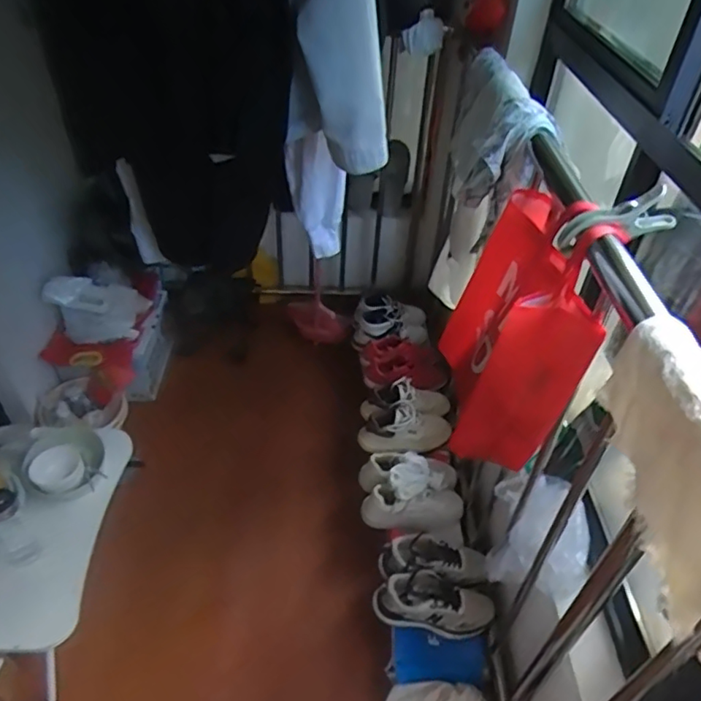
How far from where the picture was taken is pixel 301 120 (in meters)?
0.947

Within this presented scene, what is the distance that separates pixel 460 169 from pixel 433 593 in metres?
1.001

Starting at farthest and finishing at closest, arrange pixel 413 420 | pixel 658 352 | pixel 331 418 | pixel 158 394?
1. pixel 331 418
2. pixel 158 394
3. pixel 413 420
4. pixel 658 352

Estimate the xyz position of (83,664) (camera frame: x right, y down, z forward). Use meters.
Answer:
(-0.691, 0.812, 1.495)

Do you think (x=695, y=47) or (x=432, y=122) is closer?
(x=695, y=47)

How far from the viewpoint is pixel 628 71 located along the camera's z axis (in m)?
1.056

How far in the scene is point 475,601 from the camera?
1.348 m

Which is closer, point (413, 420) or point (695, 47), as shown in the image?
point (695, 47)

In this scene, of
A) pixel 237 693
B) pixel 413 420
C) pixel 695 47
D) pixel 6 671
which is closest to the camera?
pixel 695 47

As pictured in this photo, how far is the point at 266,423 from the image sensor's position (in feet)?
6.985

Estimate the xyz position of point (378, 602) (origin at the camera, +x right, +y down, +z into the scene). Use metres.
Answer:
(0.066, 0.594, 1.359)

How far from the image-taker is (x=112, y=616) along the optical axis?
64.12 inches

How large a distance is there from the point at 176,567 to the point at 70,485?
532mm

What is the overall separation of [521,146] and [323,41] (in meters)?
0.463

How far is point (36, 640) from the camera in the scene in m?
1.249

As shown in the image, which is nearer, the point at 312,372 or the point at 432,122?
the point at 432,122

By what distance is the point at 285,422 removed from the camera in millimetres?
2152

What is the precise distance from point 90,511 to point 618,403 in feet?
4.004

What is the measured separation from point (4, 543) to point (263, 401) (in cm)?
95.2

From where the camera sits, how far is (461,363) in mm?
1203

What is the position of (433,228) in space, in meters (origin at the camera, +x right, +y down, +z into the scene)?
(0.291, -0.427, 2.028)

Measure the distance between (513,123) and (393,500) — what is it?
0.928 metres

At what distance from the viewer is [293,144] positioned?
3.256 ft
